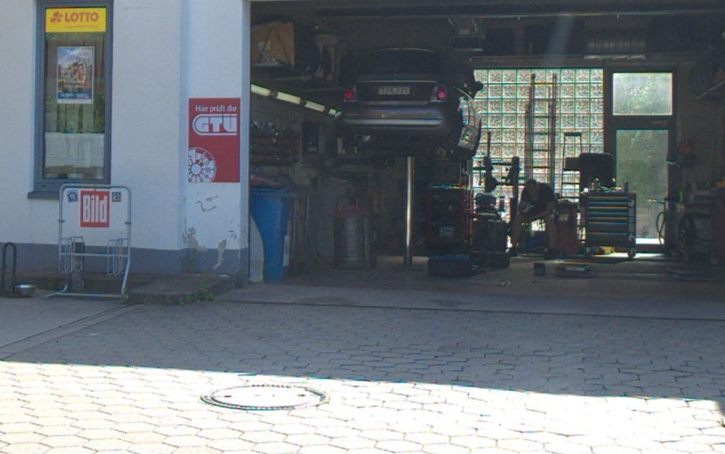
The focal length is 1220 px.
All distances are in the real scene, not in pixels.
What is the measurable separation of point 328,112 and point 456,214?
294cm

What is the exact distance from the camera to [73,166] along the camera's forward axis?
1383cm

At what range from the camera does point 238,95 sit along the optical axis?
1354cm

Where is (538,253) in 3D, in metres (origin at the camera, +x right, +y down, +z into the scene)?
(2.79, 0.38, 20.01)

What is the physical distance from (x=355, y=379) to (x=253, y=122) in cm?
638

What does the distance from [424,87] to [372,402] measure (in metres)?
8.71

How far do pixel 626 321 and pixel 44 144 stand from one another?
6.67 meters

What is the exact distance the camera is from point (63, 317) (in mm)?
10988

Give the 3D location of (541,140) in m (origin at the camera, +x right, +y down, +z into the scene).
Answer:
(3.14, -1.46, 21.92)

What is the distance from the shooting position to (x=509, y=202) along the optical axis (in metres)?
22.0

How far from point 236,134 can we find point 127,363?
5.34 m

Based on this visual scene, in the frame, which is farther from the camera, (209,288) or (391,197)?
(391,197)

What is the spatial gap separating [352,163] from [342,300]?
7.66 metres

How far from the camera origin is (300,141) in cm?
1836

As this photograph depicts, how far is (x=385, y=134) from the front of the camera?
52.4 ft

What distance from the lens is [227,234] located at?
13.6 m

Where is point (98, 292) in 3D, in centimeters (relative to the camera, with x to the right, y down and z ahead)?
(-277, 67, 1270)

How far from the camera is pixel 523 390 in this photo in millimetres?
7941

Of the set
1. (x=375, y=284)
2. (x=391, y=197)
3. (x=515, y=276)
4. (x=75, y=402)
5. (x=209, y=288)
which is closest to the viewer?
(x=75, y=402)

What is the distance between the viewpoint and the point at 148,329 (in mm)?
10126

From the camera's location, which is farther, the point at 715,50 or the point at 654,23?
the point at 654,23

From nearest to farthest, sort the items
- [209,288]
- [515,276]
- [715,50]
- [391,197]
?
[209,288] → [515,276] → [715,50] → [391,197]
